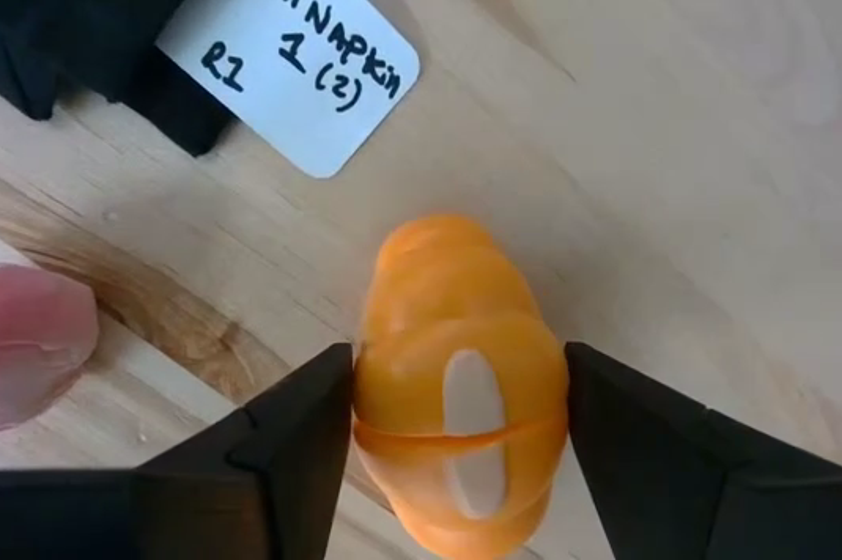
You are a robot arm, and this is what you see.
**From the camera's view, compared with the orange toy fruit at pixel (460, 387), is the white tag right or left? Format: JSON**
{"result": "left"}

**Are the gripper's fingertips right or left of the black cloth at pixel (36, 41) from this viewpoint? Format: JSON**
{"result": "right"}

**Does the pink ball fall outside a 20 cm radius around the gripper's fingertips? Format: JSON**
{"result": false}

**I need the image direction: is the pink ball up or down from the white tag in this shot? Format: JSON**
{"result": "down"}

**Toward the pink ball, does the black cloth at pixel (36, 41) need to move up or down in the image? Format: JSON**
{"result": "down"}

